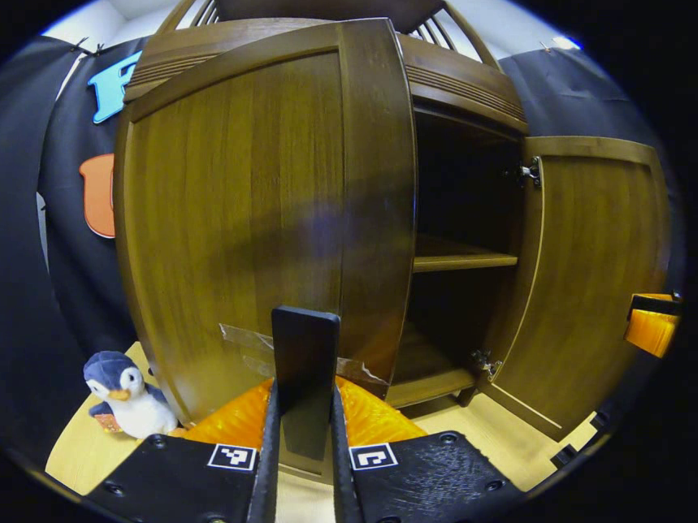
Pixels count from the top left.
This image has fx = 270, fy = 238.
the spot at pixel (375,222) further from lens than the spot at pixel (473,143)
no
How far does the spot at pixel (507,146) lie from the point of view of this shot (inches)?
Maybe 12.2 inches.
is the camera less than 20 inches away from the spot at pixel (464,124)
yes
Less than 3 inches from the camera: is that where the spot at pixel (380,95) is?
no
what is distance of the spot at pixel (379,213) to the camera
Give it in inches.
About 5.0 inches.
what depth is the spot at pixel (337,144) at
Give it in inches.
It's about 4.8 inches away.
